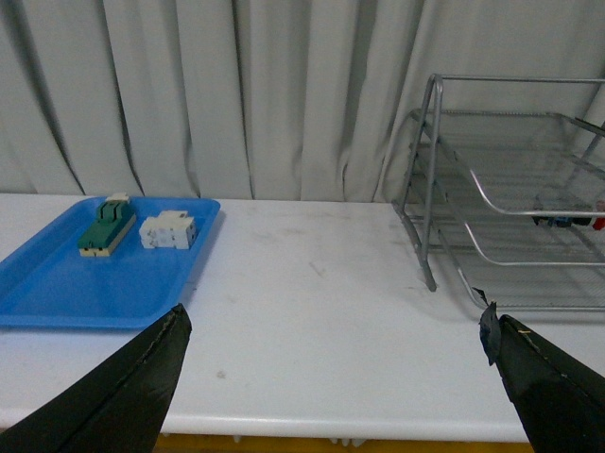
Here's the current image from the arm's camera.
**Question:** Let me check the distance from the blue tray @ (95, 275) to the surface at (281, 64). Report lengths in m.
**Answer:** 0.431 metres.

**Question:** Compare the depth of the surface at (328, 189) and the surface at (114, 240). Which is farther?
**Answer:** The surface at (328, 189).

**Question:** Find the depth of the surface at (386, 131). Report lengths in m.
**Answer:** 0.672 metres.

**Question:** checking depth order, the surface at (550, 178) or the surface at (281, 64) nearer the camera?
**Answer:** The surface at (281, 64).

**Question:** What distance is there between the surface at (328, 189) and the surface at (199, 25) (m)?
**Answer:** 0.351 metres.

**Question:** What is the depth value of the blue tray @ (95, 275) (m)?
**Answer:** 0.552 metres.

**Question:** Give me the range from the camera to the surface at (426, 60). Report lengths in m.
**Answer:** 0.600 metres.

